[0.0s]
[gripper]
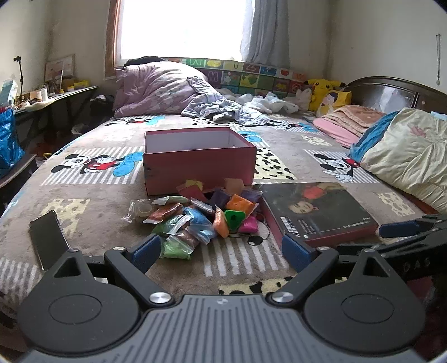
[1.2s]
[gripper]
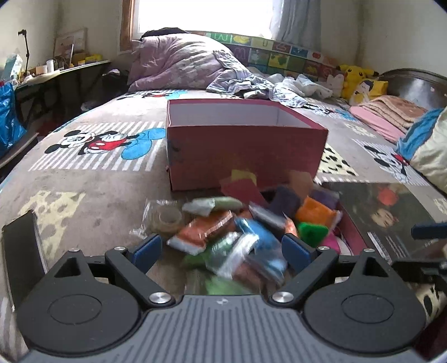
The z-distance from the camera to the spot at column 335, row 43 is 1.42 m.
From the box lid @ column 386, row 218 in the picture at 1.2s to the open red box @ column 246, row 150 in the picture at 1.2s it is 0.27 m.
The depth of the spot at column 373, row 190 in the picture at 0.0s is 0.61 m.
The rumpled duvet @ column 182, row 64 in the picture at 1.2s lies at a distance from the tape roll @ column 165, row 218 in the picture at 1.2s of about 1.12 m.
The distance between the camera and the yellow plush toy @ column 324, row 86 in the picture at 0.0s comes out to 1.70 m.
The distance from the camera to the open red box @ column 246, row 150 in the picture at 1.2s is 0.31 m.
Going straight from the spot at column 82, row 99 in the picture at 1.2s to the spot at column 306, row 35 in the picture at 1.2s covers 2.12 m.
